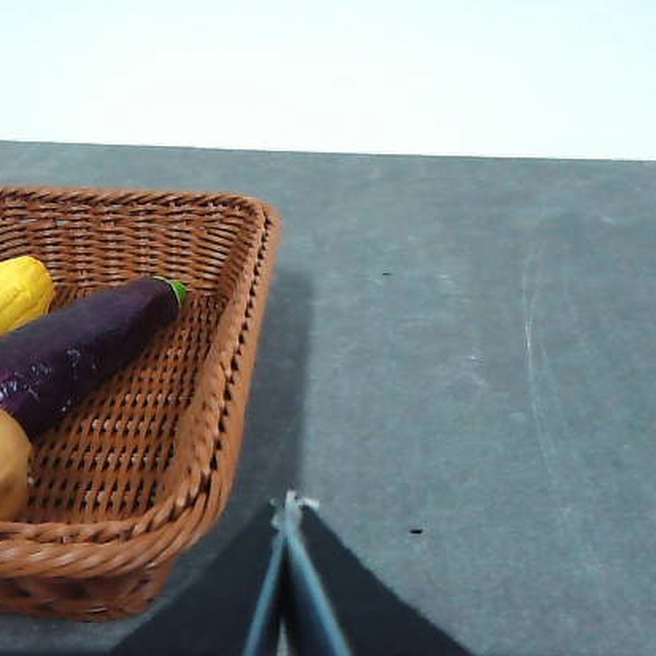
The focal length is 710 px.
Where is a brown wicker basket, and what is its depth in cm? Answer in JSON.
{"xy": [134, 472], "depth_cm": 30.1}
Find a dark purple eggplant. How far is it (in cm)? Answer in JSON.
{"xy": [35, 372], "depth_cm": 29.4}
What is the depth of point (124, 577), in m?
0.23
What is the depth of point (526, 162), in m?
0.70
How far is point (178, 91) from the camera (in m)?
0.69
